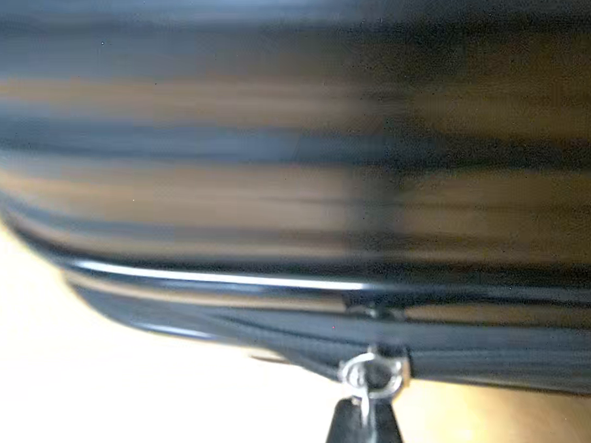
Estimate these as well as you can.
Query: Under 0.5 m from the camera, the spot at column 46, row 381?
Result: yes
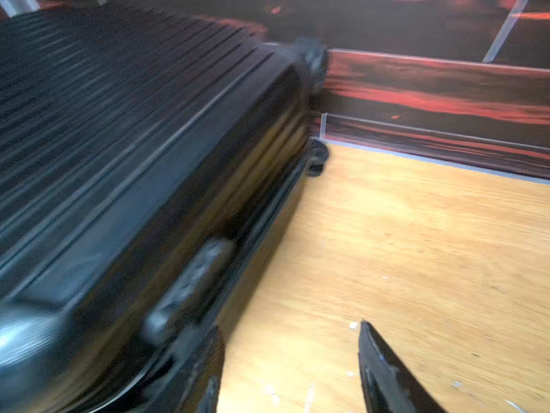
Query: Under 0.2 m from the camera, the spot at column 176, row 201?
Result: yes
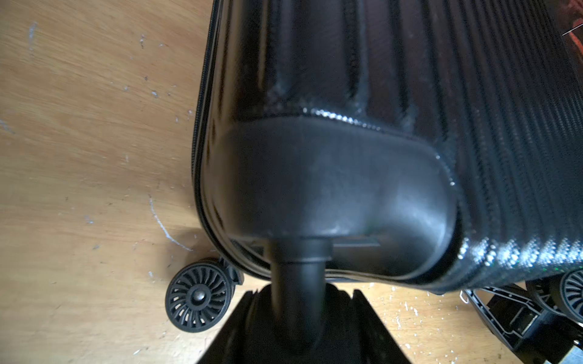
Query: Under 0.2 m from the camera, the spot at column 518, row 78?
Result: yes
